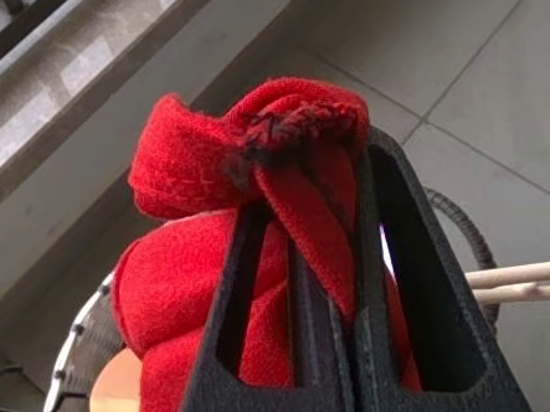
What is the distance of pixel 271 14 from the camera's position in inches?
42.12

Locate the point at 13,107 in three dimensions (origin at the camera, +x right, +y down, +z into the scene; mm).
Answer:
(-276, -104, 834)

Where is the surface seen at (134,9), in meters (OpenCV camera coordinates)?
(-0.158, -0.220, 0.888)

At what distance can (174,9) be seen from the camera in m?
0.894

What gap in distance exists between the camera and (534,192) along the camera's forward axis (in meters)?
1.063

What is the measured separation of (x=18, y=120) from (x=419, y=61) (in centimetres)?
58.6

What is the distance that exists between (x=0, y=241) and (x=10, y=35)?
21.6 cm

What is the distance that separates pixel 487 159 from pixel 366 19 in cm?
27.9

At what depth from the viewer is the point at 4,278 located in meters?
0.899

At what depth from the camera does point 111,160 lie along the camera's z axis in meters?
0.952

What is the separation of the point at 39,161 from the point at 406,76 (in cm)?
55.1

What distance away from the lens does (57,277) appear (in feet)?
3.268

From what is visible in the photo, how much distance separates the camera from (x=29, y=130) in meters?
0.823

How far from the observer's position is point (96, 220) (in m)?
0.997

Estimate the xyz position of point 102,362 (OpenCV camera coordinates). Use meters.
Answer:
(-0.145, 0.130, 0.669)

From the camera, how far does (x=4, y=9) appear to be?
2.649ft

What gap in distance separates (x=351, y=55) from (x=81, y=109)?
0.462 meters
